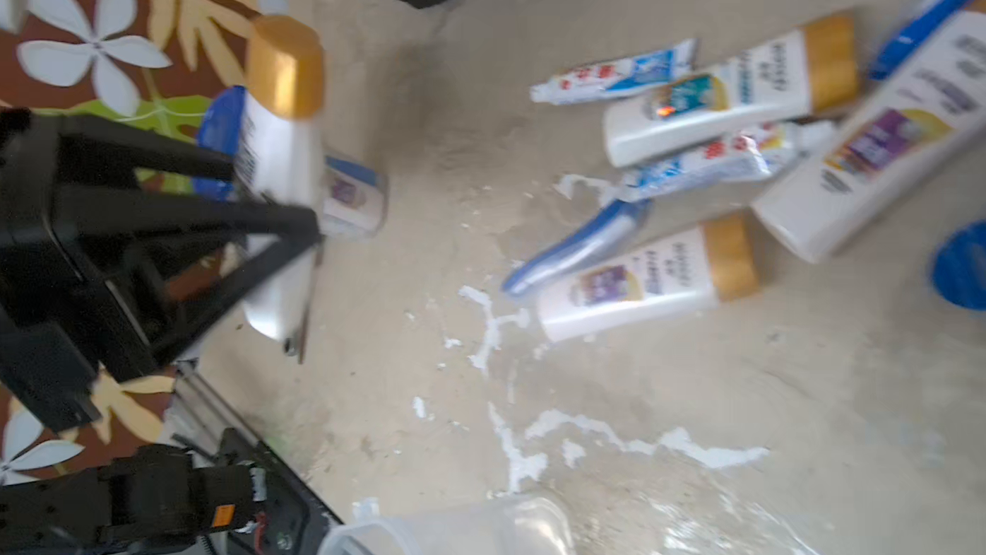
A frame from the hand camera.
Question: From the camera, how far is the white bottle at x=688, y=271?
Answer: 25.0 centimetres.

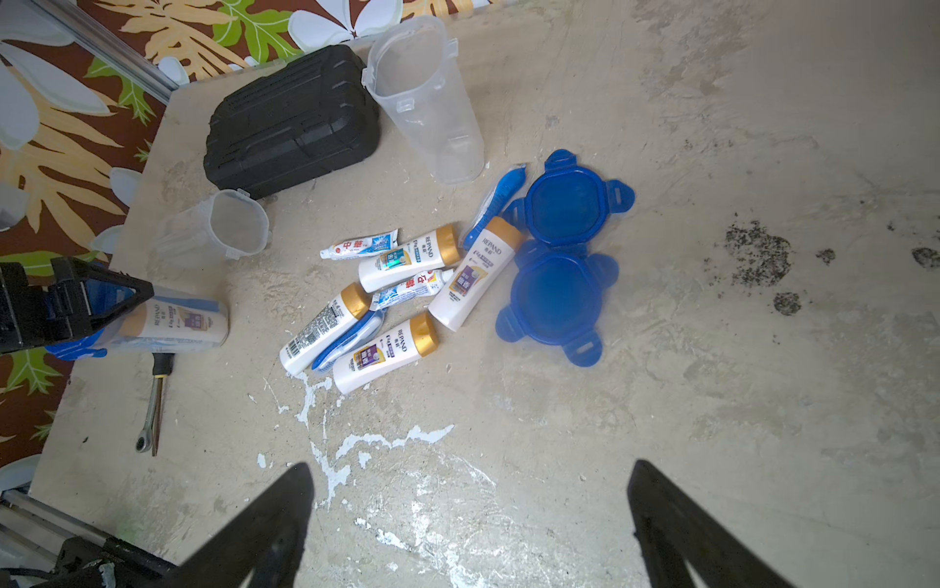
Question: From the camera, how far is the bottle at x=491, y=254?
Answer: 33.8 centimetres.

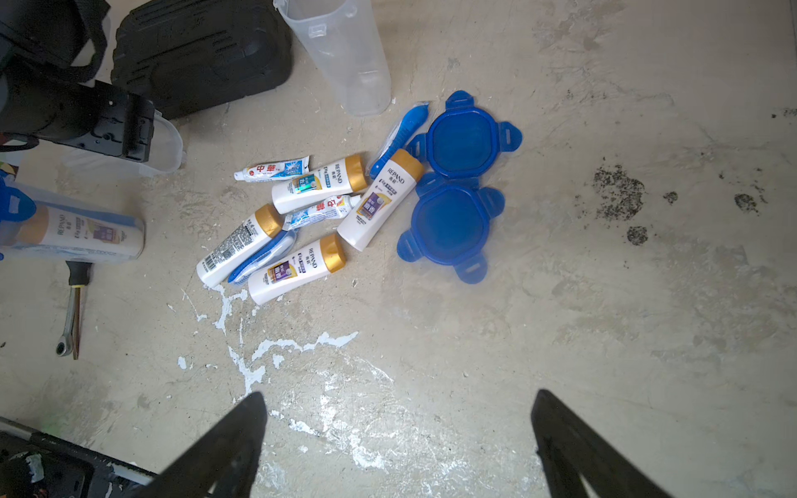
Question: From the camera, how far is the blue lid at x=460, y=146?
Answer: 32.9 centimetres.

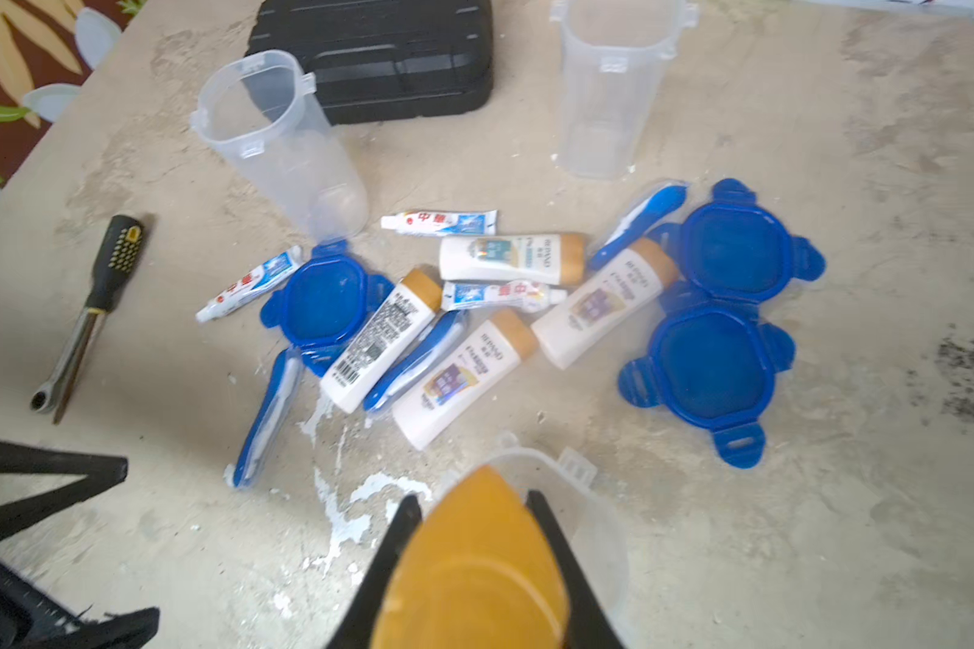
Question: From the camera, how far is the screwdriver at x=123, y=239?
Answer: 40.9 centimetres.

